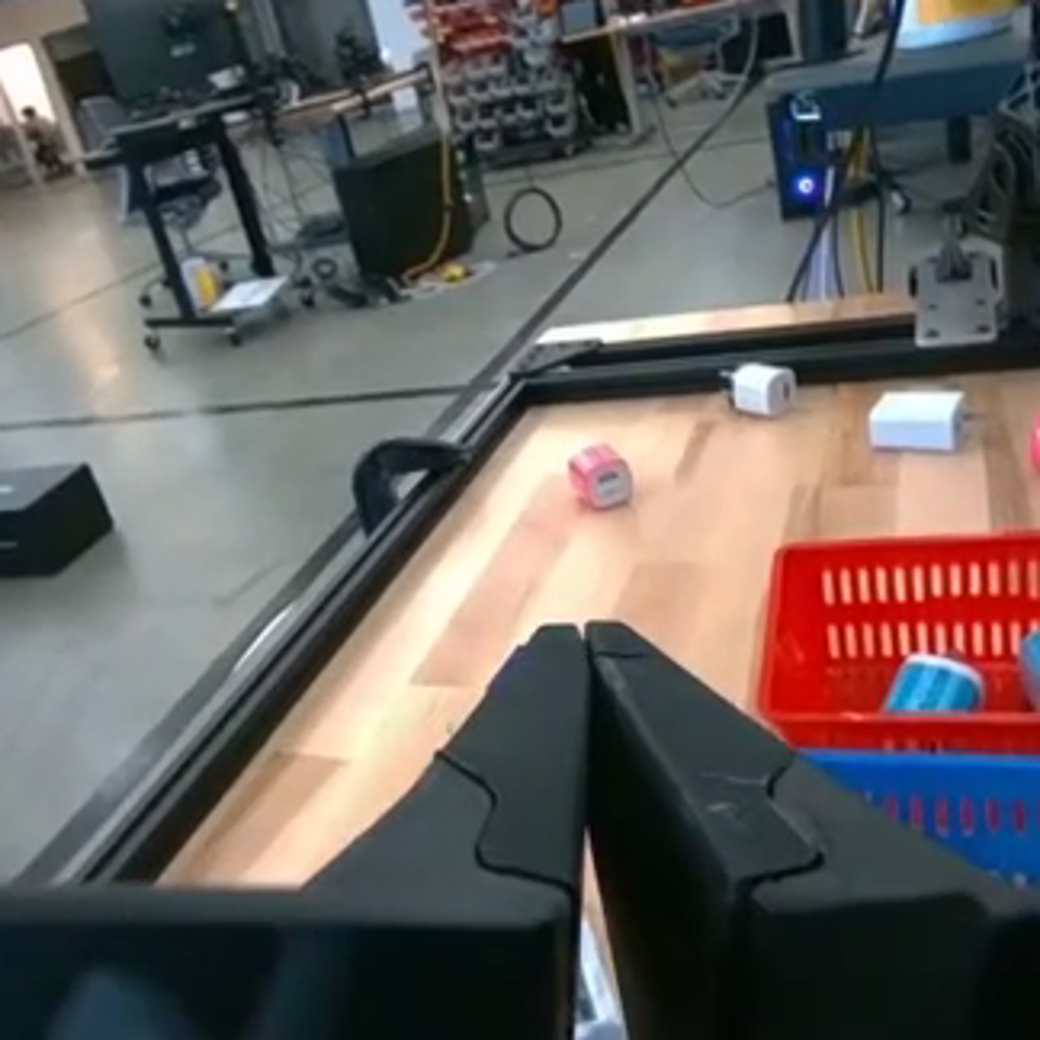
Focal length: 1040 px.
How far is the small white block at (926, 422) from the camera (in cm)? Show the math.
Real span ≈ 4.9 cm
Endpoints: (871, 422), (961, 422)
Span in pixels = 961 − 871 = 90 px
Distance = focal length × real span / span in pixels = 1040 × 4.9 / 90 = 56.6 cm
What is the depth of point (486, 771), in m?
0.072
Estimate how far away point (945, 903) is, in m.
0.039
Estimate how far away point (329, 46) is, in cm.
500.9
